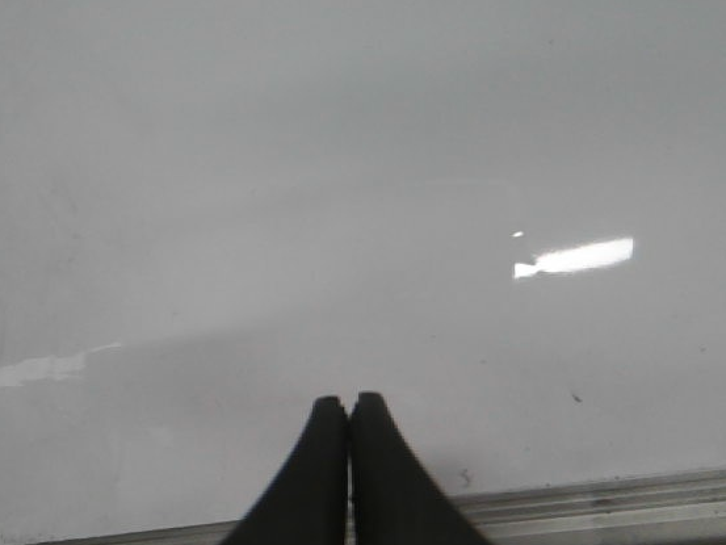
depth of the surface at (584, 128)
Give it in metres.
Maybe 0.183 metres.
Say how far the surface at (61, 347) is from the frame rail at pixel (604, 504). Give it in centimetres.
The distance is about 17.4 centimetres.
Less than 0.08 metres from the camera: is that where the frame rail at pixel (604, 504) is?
No
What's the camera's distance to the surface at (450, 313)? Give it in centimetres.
19.4 centimetres from the camera.
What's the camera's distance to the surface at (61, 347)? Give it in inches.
It's 8.4 inches away.
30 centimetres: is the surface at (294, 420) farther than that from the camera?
No
